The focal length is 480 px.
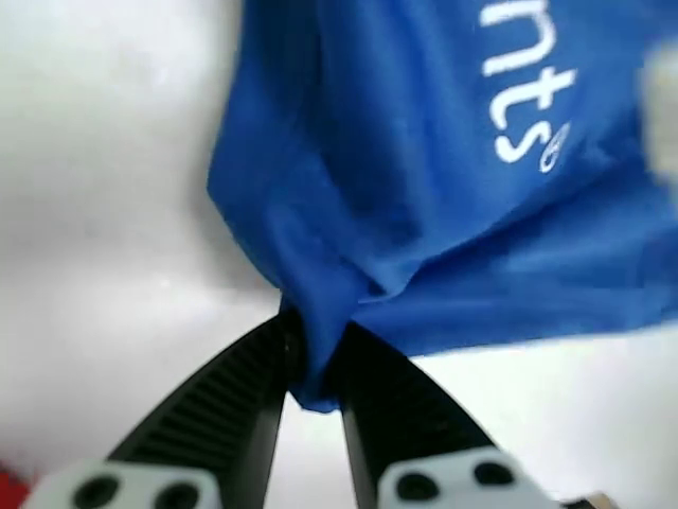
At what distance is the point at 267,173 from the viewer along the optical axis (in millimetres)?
113

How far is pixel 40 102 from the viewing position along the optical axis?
0.112m

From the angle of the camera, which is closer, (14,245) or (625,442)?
(14,245)

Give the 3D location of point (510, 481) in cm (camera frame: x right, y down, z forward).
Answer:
(2.7, 3.5, 7.5)

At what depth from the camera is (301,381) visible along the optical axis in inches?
4.91

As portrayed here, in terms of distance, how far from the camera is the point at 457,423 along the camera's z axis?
8.9 centimetres

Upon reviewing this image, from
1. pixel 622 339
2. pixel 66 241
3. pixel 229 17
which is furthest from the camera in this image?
pixel 622 339

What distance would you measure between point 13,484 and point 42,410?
0.041 m

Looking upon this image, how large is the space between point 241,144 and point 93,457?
134mm

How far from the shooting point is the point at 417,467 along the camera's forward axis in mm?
76

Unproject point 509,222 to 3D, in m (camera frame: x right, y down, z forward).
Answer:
(0.047, -0.009, 0.133)

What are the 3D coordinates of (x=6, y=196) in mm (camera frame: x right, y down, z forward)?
(-85, -15, 123)

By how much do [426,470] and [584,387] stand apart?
12.6 centimetres

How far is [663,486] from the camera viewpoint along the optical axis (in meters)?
0.209

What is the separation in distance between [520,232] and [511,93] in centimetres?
3.9

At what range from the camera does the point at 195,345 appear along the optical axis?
153mm

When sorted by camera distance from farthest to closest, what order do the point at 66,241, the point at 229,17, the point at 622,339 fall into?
1. the point at 622,339
2. the point at 66,241
3. the point at 229,17

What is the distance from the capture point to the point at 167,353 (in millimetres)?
153

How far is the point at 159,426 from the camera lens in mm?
87

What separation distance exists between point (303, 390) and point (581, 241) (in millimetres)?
86

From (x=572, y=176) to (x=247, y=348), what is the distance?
9.6 cm

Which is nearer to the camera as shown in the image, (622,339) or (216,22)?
(216,22)
